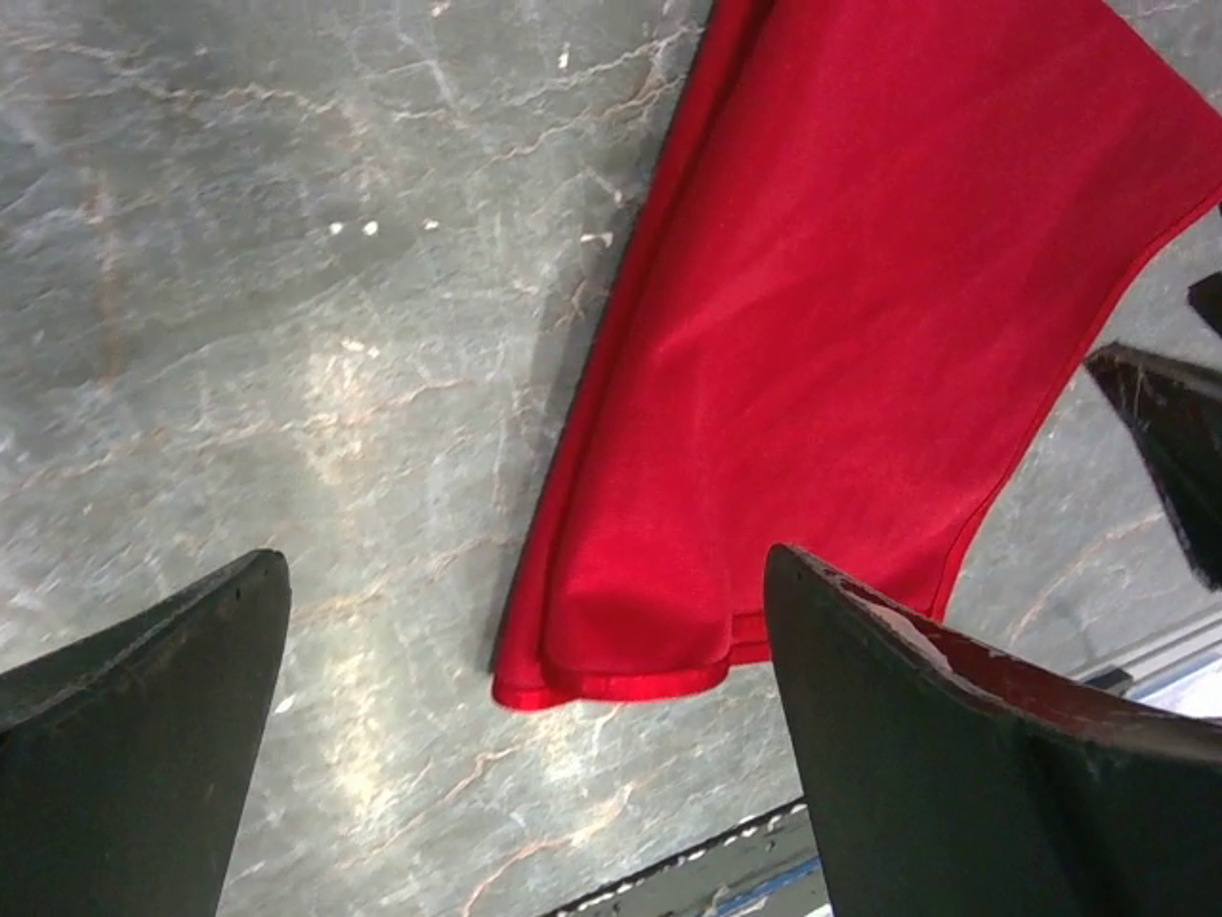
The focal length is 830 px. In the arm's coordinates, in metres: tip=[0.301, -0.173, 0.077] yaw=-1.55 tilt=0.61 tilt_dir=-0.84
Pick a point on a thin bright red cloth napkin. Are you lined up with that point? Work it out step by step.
Thin bright red cloth napkin: at (944, 157)
Spot straight below the gripper: (394, 421)
Gap right in the picture: about 0.174 m
Gap up in the picture: about 0.048 m
Picture right, in the arm's axes = (cos(yaw), sin(yaw)) = (cos(-1.55), sin(-1.55)) = (0.021, -1.000)
Picture up, in the arm's axes = (-sin(yaw), cos(yaw)) = (1.000, 0.021)
Move = gap right * picture right + gap up * picture up = 0.174 * (0.021, -1.000) + 0.048 * (1.000, 0.021) = (0.052, -0.173) m
Target = tip + move = (0.301, -0.173) + (0.052, -0.173) = (0.353, -0.346) m
Distance to move = sqrt(0.052^2 + (-0.173)^2) = 0.181 m
Lined up (within 0.02 m)? 0.181 >= 0.02, so no
